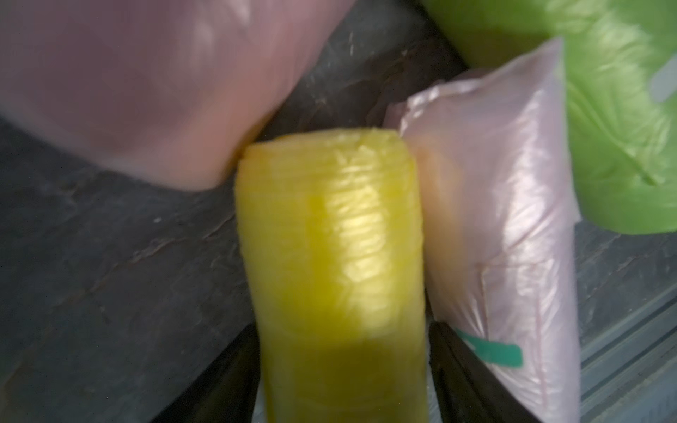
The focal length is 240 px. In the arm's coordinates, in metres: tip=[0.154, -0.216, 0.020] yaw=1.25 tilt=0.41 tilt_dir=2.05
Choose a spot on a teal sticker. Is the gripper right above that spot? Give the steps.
Teal sticker: at (485, 348)
Going straight down, the gripper lands at: (336, 325)
Gap right in the picture: about 0.040 m
Gap up in the picture: about 0.009 m, ignoring height (the point only appears below the landing spot because of the viewpoint)
Picture right, in the arm's axes = (cos(yaw), sin(yaw)) = (cos(1.25), sin(1.25)) = (0.315, 0.949)
Picture up, in the arm's axes = (-sin(yaw), cos(yaw)) = (-0.949, 0.315)
Move = gap right * picture right + gap up * picture up = 0.040 * (0.315, 0.949) + 0.009 * (-0.949, 0.315) = (0.004, 0.041) m
Target = tip + move = (0.154, -0.216) + (0.004, 0.041) = (0.158, -0.175) m
Length of the move = sqrt(0.004^2 + 0.041^2) = 0.041 m
Lined up (within 0.02 m)? 0.041 >= 0.02, so no
